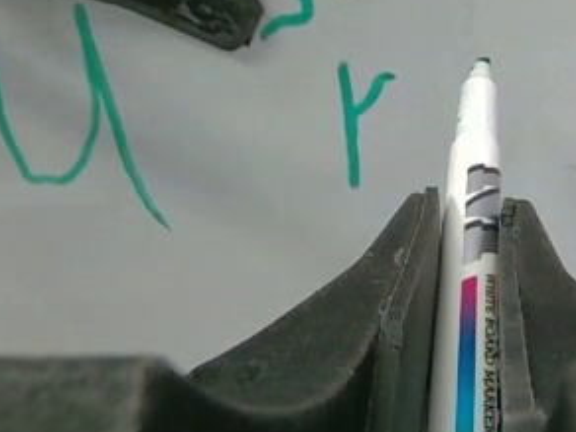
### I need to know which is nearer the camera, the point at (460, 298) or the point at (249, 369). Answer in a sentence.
Between the point at (460, 298) and the point at (249, 369), the lens is nearest to the point at (249, 369).

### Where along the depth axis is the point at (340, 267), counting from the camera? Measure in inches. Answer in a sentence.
The z-distance from the camera to the point at (340, 267) is 10.7 in.

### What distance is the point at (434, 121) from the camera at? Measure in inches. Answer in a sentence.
From the look of it, the point at (434, 121) is 9.2 in from the camera.

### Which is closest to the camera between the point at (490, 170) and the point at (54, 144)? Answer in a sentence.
Of the point at (490, 170) and the point at (54, 144), the shallower in depth is the point at (490, 170).

